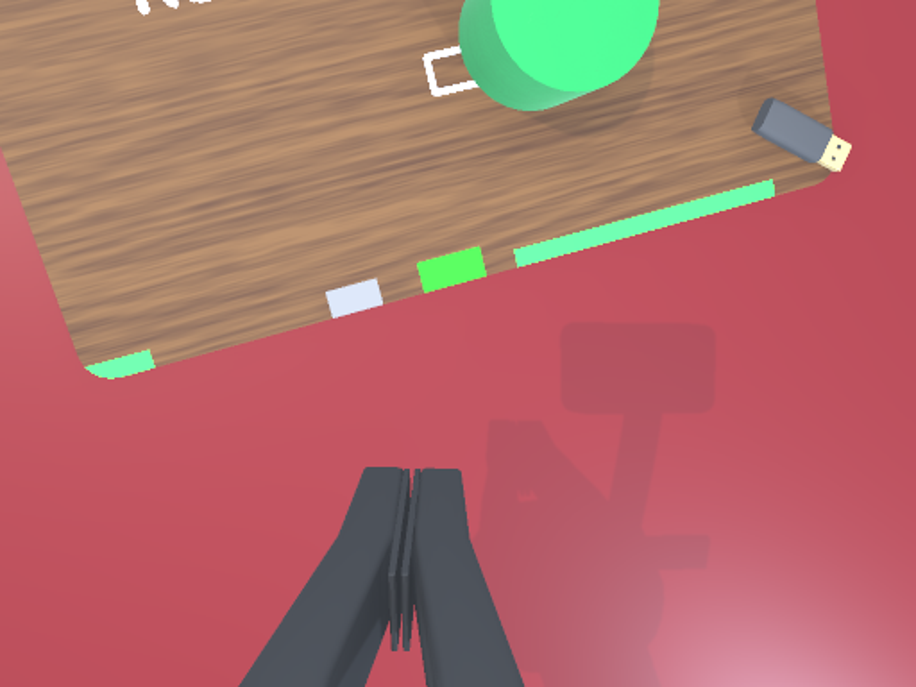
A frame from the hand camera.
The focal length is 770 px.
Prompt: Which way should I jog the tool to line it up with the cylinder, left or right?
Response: right

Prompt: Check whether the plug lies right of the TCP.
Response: yes

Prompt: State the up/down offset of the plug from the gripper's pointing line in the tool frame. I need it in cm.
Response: up: 3.9 cm

